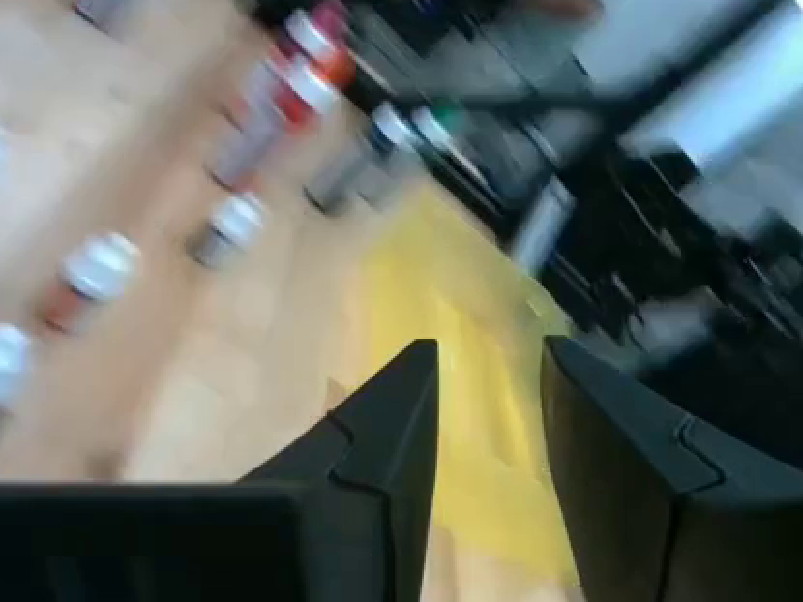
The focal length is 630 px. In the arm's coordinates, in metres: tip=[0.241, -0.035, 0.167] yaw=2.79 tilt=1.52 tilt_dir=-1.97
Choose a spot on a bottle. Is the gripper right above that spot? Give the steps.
Bottle: pixel (99, 266)
Going straight down, the gripper lands: below the image
Gap right in the image ≈ -0.072 m
Gap up in the image ≈ 0.121 m
Image right, in the arm's axes = (cos(yaw), sin(yaw)) = (cos(2.79), sin(2.79)) = (-0.939, 0.344)
Image up, in the arm's axes = (-sin(yaw), cos(yaw)) = (-0.344, -0.939)
Move = gap right · image right + gap up · image up = -0.072 · (-0.939, 0.344) + 0.121 · (-0.344, -0.939) = (0.026, -0.138) m
Target = tip + move = (0.241, -0.035) + (0.026, -0.138) = (0.267, -0.173) m
Distance to move = √(0.026² + (-0.138)²) = 0.140 m
Lined up (within 0.02 m)? 0.140 ≥ 0.02, so no
